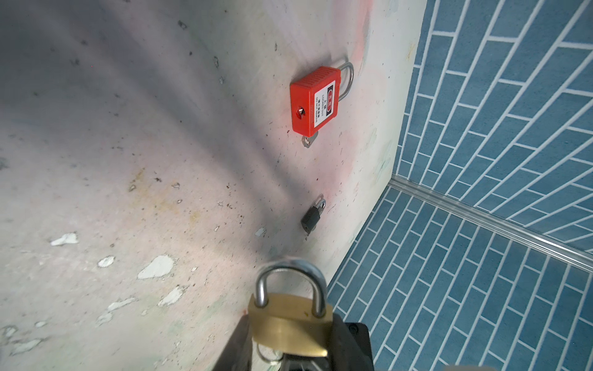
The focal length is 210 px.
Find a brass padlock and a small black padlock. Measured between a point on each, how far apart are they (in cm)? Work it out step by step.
Brass padlock: at (291, 321), depth ≈ 8.4 cm
Small black padlock: at (309, 220), depth ≈ 29.7 cm
Difference across the image ≈ 3.5 cm
Depth difference = 29.7 - 8.4 = 21.3 cm
Distance = √(difference across the image² + depth difference²) = √(3.5² + 21.3²) = 21.6 cm
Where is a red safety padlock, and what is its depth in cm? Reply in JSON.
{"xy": [313, 91], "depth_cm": 16.2}
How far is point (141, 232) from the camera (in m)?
0.124
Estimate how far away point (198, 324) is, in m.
0.208
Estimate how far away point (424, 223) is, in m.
0.718
